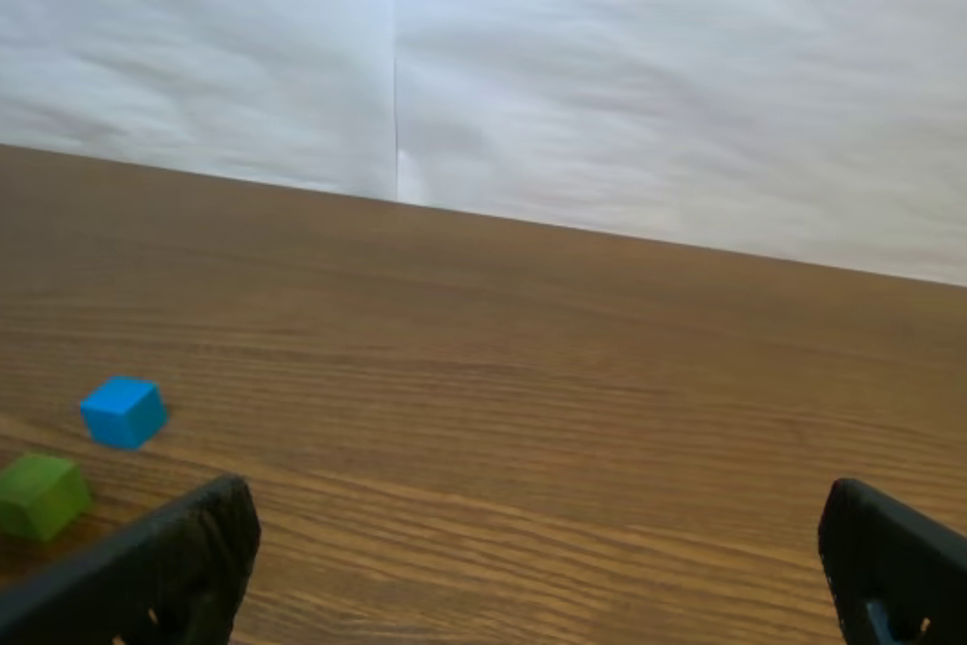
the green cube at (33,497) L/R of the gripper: Left.
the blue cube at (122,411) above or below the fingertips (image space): Above.
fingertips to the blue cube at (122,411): 12in.
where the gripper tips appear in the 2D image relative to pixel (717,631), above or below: Above.
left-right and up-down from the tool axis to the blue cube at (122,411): Left: 9in, down: 4in.
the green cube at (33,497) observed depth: 10in.
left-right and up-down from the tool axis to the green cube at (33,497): Left: 9in, down: 4in.
